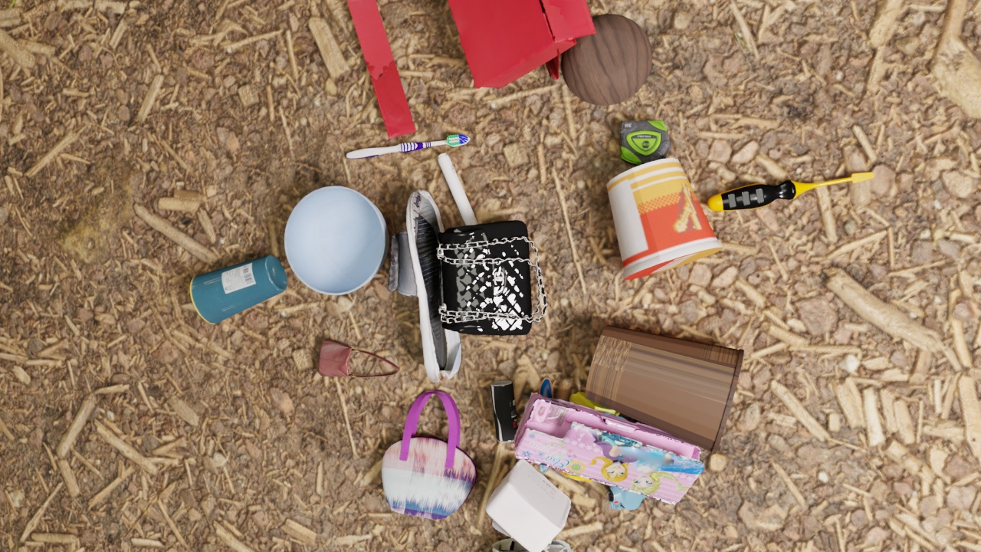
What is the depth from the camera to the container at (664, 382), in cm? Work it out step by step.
Opposite edges: (590, 365), (732, 402)
Actual size across the view: about 18.4 cm
Size in pixels = sqrt((732 - 590)^2 + (402 - 365)^2) = 147 px
Focal length: about 700 px
Depth = focal length * actual size / size in pixels = 700 * 18.4 / 147 = 87.6 cm
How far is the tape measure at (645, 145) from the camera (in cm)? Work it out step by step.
Opposite edges: (620, 142), (670, 142)
Actual size across the view: about 6.5 cm
Size in pixels = 670 - 620 = 50 px
Depth = focal length * actual size / size in pixels = 700 * 6.5 / 50 = 91.0 cm
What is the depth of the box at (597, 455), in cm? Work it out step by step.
Opposite edges: (520, 423), (698, 477)
Actual size across the view: about 23.1 cm
Size in pixels = sqrt((698 - 520)^2 + (477 - 423)^2) = 186 px
Depth = focal length * actual size / size in pixels = 700 * 23.1 / 186 = 86.9 cm
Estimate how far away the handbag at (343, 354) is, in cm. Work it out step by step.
Opposite edges: (318, 360), (399, 367)
Actual size across the view: about 11.9 cm
Size in pixels = sqrt((399 - 318)^2 + (367 - 360)^2) = 81 px
Depth = focal length * actual size / size in pixels = 700 * 11.9 / 81 = 102.8 cm
